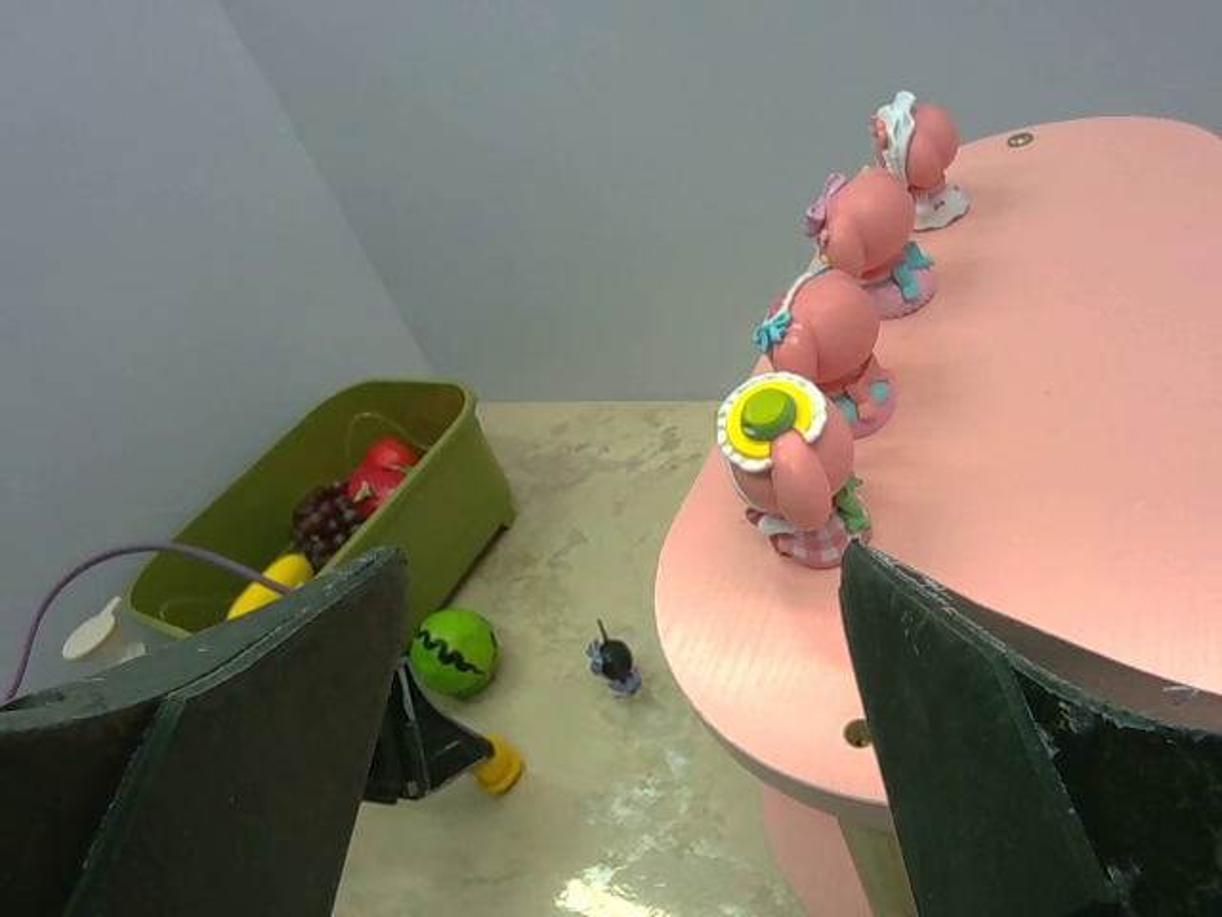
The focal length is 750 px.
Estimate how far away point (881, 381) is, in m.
0.276
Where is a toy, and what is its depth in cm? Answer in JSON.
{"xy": [913, 134], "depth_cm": 33.9}
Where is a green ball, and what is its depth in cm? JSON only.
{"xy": [451, 654], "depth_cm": 68.5}
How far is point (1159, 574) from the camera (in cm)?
19.3
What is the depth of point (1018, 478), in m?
0.234
